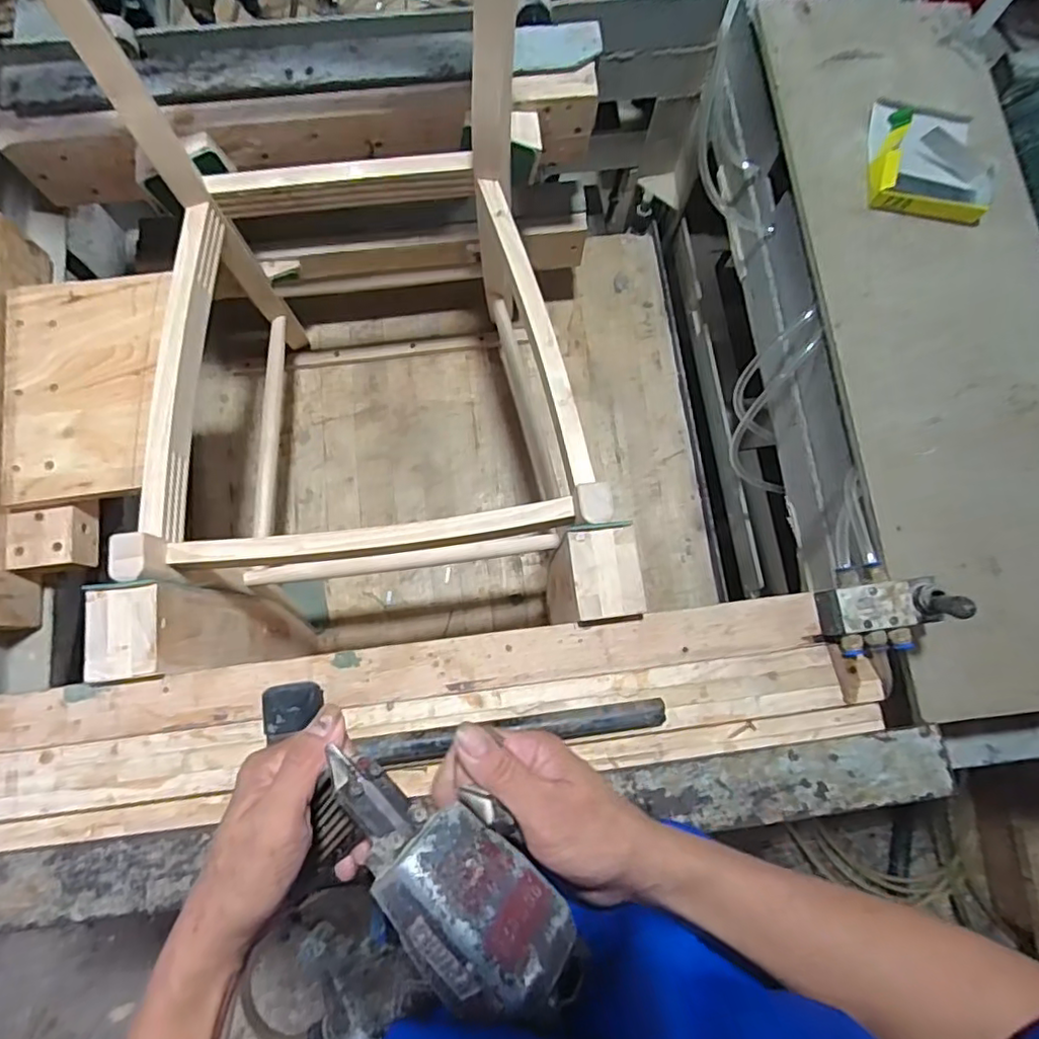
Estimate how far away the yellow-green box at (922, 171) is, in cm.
67.4
